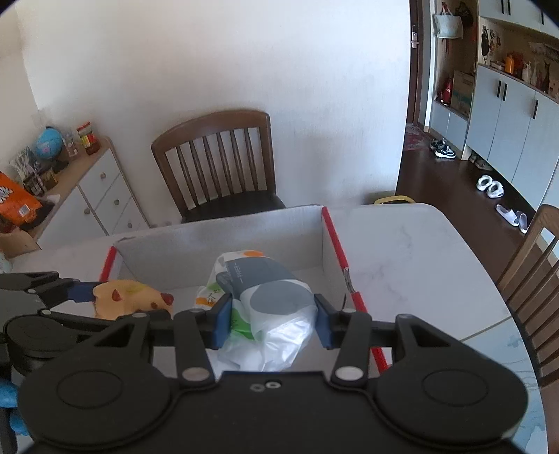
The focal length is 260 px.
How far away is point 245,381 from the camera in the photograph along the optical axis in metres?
0.055

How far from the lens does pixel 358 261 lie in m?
0.367

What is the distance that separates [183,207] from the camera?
1037 mm

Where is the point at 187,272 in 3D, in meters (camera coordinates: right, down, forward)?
(-0.119, 0.046, 0.344)

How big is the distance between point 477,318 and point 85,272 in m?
0.673

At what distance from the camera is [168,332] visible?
0.274 ft

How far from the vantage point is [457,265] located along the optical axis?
1.093 feet

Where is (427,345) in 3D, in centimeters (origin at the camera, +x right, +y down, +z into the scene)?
(5.2, 3.6, 7.2)

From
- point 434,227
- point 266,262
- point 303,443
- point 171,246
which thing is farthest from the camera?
point 434,227

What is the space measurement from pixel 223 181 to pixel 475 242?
1.511 m

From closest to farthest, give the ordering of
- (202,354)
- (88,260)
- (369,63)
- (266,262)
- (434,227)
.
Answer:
1. (202,354)
2. (266,262)
3. (434,227)
4. (88,260)
5. (369,63)

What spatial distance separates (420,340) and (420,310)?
269mm

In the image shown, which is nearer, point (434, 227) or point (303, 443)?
point (303, 443)

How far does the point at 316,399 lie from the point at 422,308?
31.8 centimetres

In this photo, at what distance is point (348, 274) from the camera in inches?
9.24

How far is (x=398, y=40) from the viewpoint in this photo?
699mm

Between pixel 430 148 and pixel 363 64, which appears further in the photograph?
pixel 430 148

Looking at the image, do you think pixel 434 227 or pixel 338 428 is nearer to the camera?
pixel 338 428

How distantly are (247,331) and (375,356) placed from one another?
0.379ft

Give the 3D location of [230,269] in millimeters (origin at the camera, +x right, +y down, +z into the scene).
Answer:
(-27, 19, 158)

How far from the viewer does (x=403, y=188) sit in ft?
5.642

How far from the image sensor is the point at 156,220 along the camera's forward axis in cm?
123.3

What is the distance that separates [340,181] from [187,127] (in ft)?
2.356
